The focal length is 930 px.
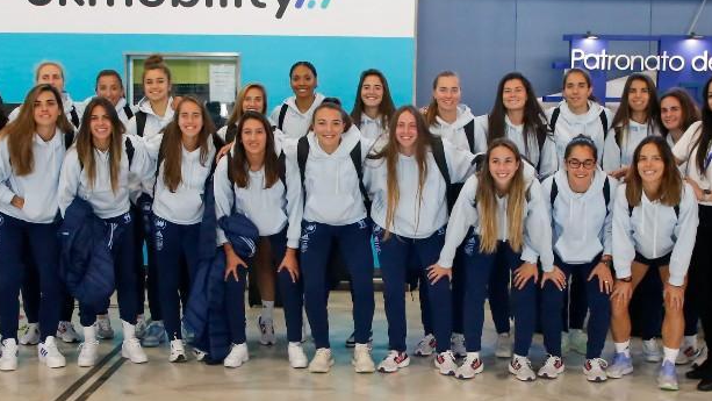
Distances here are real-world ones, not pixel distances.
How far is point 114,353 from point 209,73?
3.07m

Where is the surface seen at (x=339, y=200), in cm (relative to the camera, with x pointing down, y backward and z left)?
(0, -468, 8)

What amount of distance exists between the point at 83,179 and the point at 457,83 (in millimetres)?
2078

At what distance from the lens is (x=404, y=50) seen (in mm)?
7466

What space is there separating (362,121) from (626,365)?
203 cm

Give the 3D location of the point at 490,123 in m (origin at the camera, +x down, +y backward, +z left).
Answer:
(-0.42, -5.10, -0.74)

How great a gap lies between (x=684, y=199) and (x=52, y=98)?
10.4ft

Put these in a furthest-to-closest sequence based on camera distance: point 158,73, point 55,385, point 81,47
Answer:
1. point 81,47
2. point 158,73
3. point 55,385

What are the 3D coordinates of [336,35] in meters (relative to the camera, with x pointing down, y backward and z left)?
(-1.32, -7.46, 0.16)

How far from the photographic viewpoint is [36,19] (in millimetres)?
7362

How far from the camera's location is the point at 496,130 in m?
5.08

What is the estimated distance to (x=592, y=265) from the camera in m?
4.73

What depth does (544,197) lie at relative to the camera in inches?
182

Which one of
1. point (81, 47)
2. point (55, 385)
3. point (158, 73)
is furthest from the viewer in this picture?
point (81, 47)

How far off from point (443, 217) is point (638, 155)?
100 centimetres

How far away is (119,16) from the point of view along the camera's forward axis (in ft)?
24.3

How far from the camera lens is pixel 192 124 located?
15.9 ft

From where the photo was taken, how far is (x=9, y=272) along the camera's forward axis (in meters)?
4.72

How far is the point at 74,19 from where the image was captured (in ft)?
24.2

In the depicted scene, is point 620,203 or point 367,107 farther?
point 367,107

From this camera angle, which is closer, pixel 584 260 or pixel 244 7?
pixel 584 260

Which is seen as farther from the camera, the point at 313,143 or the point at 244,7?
the point at 244,7

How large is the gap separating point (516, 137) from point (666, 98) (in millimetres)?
822
